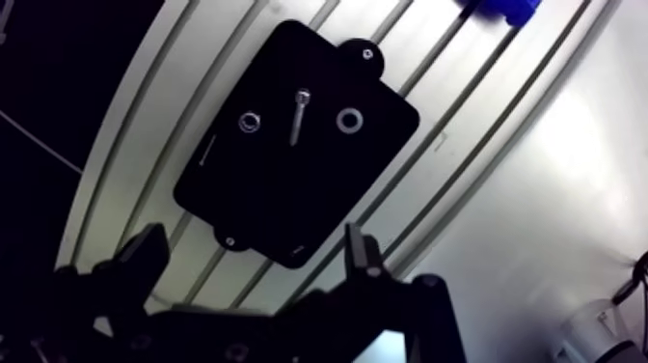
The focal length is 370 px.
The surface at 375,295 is 9.2 in above the table.
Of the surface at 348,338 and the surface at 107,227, the surface at 107,227 is lower.
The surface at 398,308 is 9.1 in above the table.
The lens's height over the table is 12.7 in.
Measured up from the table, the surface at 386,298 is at 9.0 in.
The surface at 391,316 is 9.1 in above the table.
